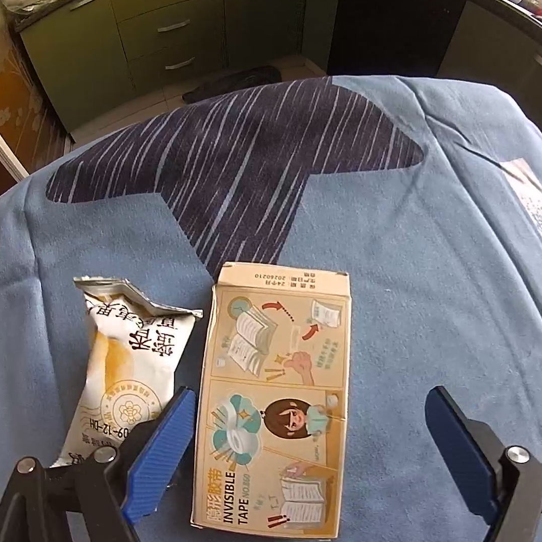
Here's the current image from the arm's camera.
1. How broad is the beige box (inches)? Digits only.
2.2
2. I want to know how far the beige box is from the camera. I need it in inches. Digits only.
4.4
